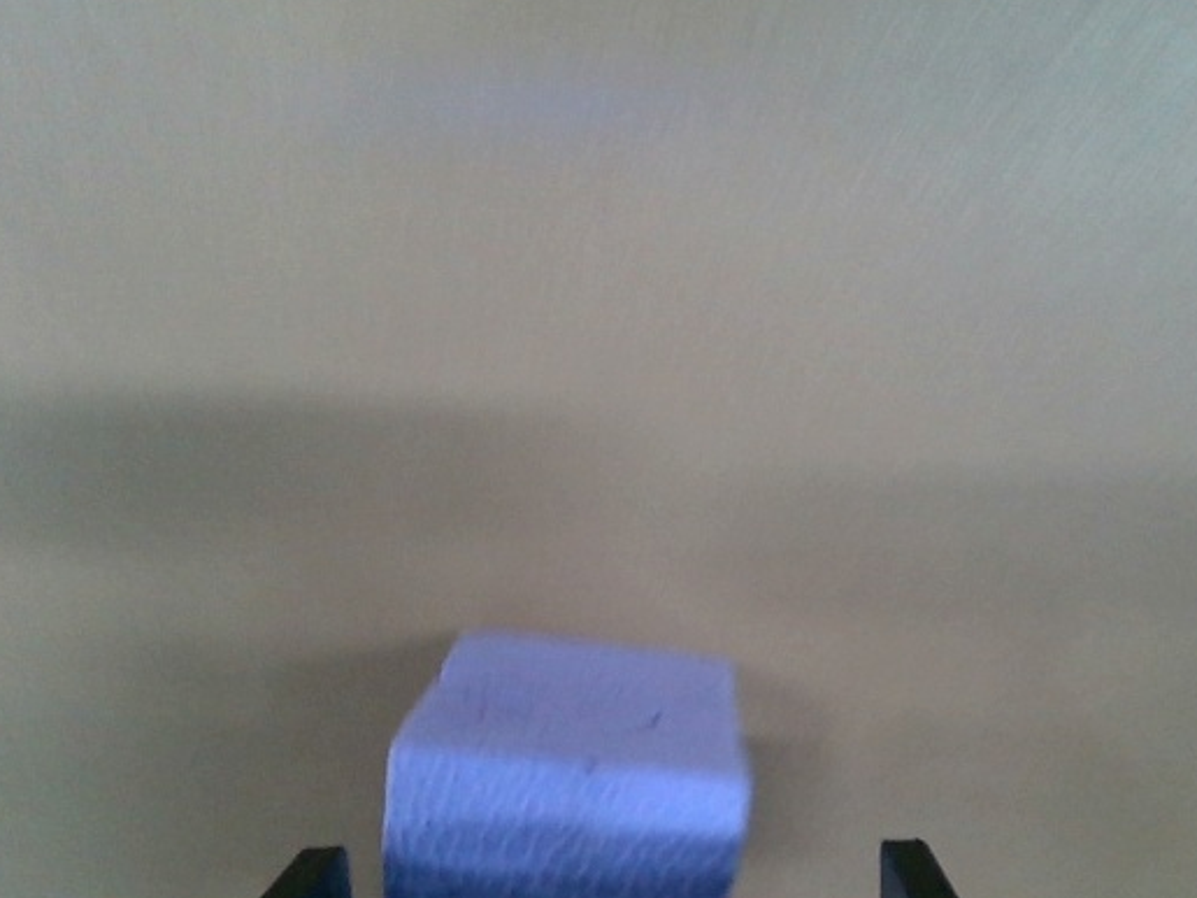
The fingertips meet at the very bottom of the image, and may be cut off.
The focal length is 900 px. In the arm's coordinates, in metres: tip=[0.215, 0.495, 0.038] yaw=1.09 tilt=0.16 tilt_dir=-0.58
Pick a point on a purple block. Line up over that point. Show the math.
Purple block: pixel (563, 873)
Where the gripper would land: (620, 854)
Error right in the picture ≈ -0.007 m
Error up in the picture ≈ 0.013 m (measured parallel to the ground, though from here the point appears below the landing spot)
Picture right, in the arm's axes = (cos(yaw), sin(yaw)) = (cos(1.09), sin(1.09)) = (0.462, 0.887)
Picture up, in the arm's axes = (-sin(yaw), cos(yaw)) = (-0.887, 0.462)
Move = error right × picture right + error up × picture up = -0.007 × (0.462, 0.887) + 0.013 × (-0.887, 0.462) = (-0.015, 0.000) m
Goal = tip + move = (0.215, 0.495) + (-0.015, 0.000) = (0.200, 0.495) m
Distance to move = √((-0.015)² + 0.000²) = 0.015 m
Already lined up (within 0.02 m)? 0.015 < 0.02, so yes
